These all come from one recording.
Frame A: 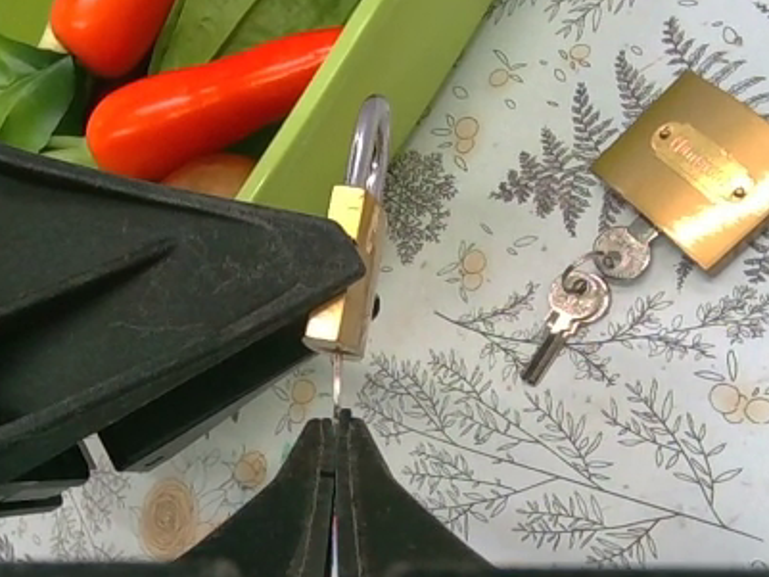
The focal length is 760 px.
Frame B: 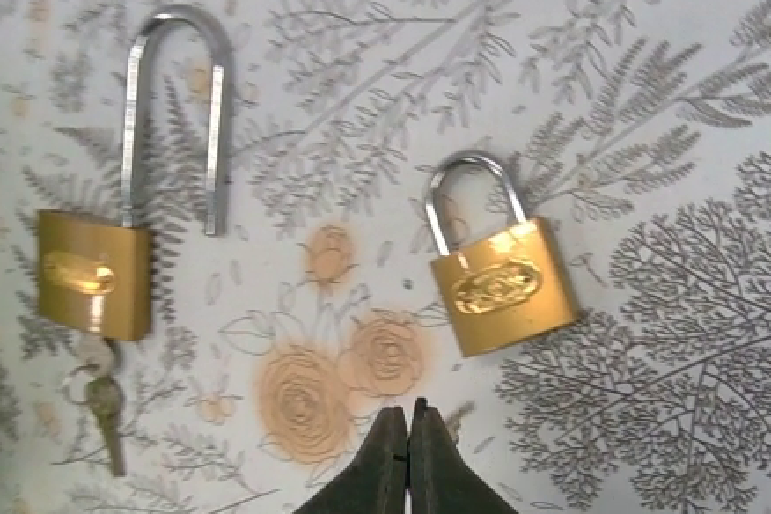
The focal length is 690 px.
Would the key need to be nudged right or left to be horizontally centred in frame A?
left
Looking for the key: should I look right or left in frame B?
left
